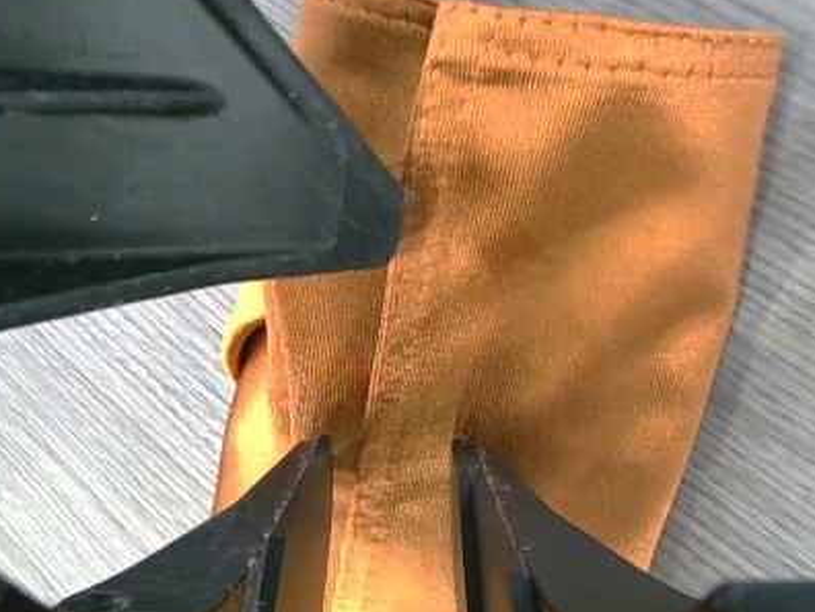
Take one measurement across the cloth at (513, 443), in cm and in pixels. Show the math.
Real size ≈ 9.0 cm
Edge pixels: (237, 394), (680, 473)
Apparent size = sqrt((680 - 237)^2 + (473 - 394)^2) = 450 px
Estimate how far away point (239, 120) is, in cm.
10.0
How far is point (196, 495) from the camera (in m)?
0.211
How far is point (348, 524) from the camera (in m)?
0.149
